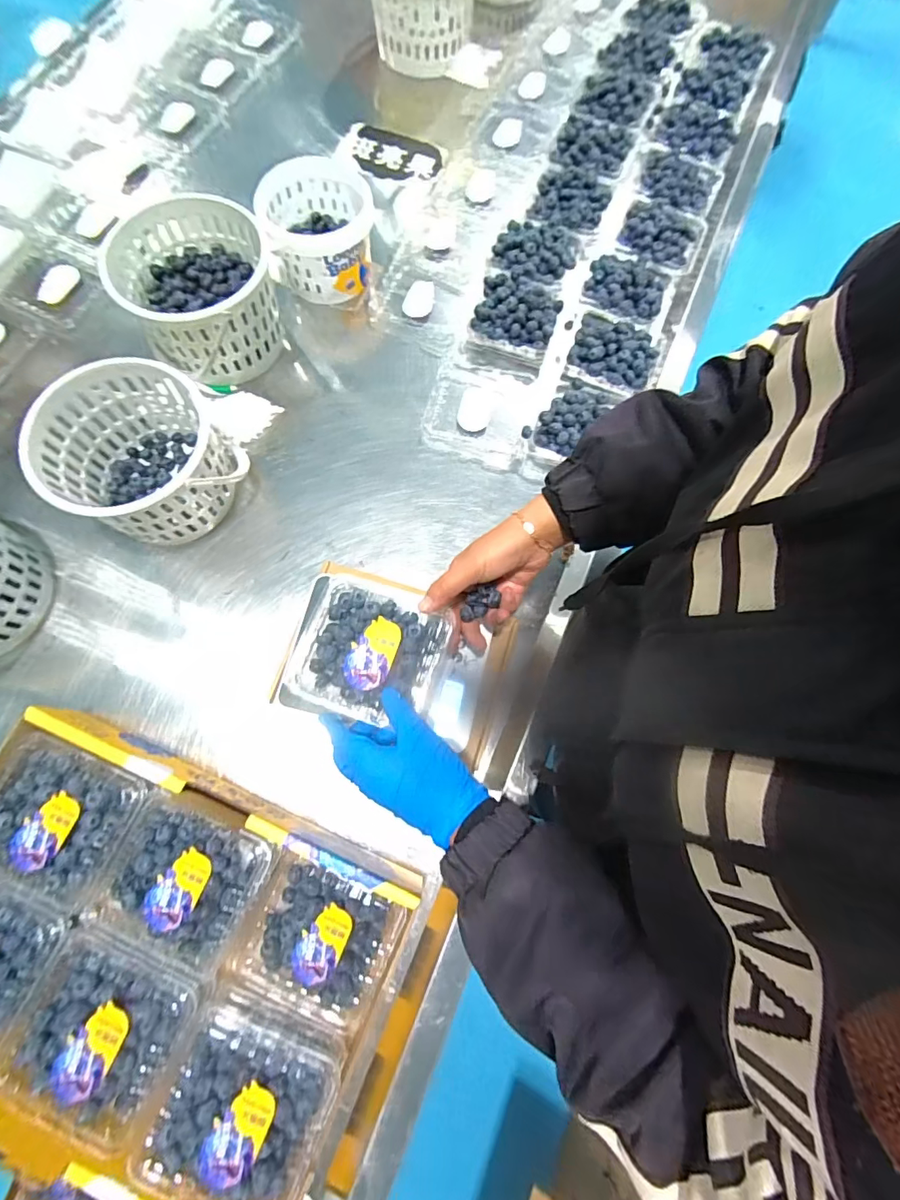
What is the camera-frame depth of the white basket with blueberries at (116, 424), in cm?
53.0
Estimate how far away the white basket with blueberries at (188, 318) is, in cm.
59.7
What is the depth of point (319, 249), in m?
0.59
